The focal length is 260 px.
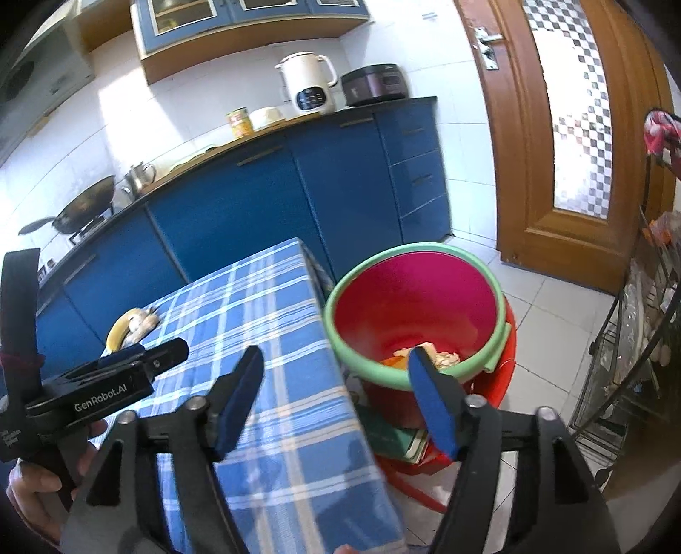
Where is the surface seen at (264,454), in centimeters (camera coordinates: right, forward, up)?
(-6.6, 19.0, -15.4)

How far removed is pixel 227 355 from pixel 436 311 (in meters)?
0.364

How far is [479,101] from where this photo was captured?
800mm

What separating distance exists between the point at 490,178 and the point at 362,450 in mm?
1246

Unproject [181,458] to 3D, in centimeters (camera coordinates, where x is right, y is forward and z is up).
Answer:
(-4.2, 4.9, -4.7)

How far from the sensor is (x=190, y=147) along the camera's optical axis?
37.30 inches

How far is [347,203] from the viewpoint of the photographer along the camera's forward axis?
3.061 feet

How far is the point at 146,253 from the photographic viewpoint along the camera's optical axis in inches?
23.55

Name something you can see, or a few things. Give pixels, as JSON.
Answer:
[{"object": "wire rack", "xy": [639, 341]}]

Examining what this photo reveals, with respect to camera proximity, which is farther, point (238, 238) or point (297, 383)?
point (238, 238)

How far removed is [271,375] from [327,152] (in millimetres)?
769

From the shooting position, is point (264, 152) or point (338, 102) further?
point (338, 102)

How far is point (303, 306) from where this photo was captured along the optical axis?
0.354 meters

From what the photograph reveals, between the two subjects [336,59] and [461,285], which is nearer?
[461,285]

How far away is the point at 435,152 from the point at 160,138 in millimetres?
1305

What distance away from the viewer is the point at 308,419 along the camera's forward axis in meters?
0.213

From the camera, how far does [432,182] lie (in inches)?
45.60

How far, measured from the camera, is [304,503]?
0.147 metres
